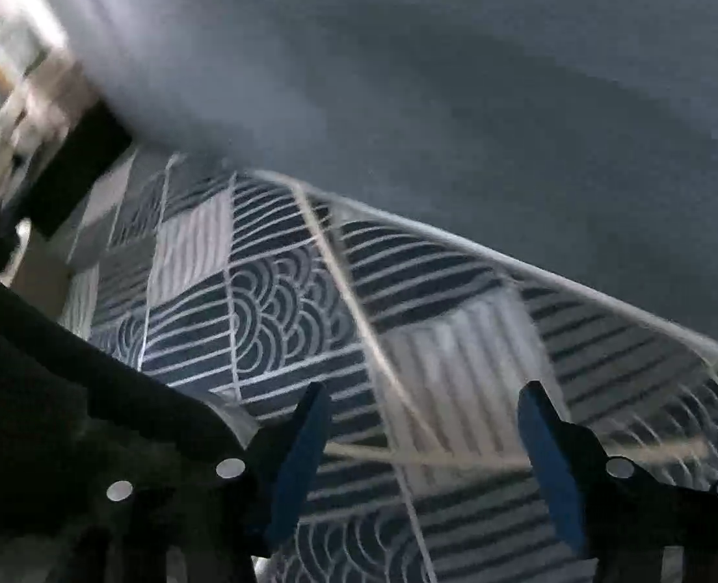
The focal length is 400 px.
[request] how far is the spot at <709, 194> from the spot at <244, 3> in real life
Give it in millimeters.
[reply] approx 166 millimeters
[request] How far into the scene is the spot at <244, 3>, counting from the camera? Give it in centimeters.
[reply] I'd say 11.8 centimeters.
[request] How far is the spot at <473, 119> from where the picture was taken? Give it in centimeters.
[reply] I'd say 11.2 centimeters.
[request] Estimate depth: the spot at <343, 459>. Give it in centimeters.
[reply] Somewhere near 16.8 centimeters.
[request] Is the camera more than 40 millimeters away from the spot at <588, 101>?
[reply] yes
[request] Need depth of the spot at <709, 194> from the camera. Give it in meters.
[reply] Around 0.071 meters.
